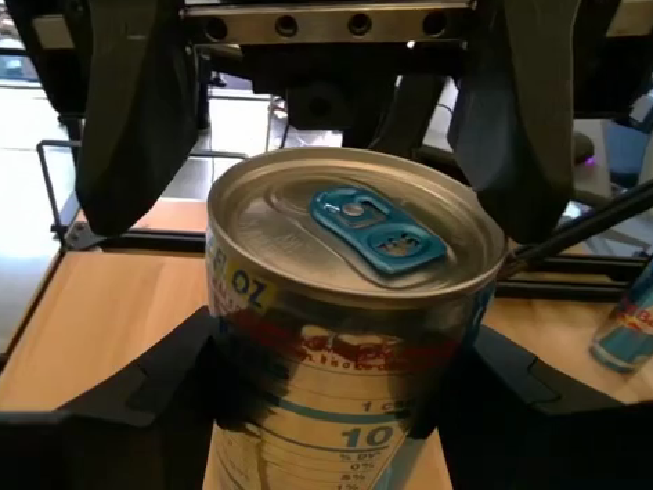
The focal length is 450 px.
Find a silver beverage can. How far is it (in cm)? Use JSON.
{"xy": [357, 269], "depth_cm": 7.7}
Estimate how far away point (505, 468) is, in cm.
6.3
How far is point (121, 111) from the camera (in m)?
0.09
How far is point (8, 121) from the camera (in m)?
2.77
